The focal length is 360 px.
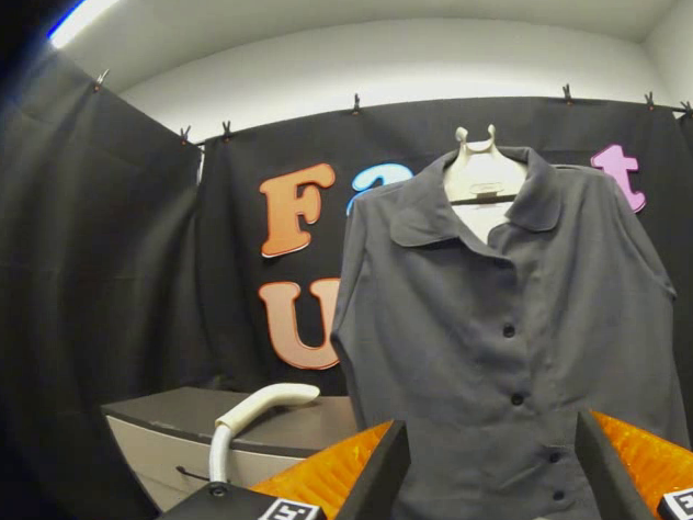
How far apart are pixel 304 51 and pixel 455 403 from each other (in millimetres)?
2356

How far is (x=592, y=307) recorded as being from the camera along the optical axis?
0.344m

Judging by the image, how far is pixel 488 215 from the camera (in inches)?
16.87

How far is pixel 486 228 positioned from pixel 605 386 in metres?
0.271

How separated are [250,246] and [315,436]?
901 mm

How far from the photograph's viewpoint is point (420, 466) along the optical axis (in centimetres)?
35.8

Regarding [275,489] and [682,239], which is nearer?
[275,489]

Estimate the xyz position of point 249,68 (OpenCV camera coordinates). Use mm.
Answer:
(-781, -1382, 1990)

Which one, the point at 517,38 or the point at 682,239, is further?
the point at 517,38

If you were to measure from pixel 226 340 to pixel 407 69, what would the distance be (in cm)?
174.1

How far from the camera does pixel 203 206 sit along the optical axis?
1.303 m

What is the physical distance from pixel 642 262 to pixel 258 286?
1101 mm

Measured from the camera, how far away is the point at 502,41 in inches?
66.18

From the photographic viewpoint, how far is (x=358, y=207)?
0.505 meters

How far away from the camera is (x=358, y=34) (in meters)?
1.898

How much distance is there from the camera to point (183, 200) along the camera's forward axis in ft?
4.143

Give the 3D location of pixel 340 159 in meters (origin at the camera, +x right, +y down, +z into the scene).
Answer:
(-0.040, -0.390, 1.209)

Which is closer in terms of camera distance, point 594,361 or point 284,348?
point 594,361

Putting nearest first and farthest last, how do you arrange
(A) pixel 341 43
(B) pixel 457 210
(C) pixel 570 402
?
1. (C) pixel 570 402
2. (B) pixel 457 210
3. (A) pixel 341 43

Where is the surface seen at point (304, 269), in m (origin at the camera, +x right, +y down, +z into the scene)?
(-0.139, 0.032, 1.162)

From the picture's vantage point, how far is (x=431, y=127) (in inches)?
45.08

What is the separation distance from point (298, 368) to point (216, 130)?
4.075ft

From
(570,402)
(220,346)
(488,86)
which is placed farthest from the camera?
(488,86)
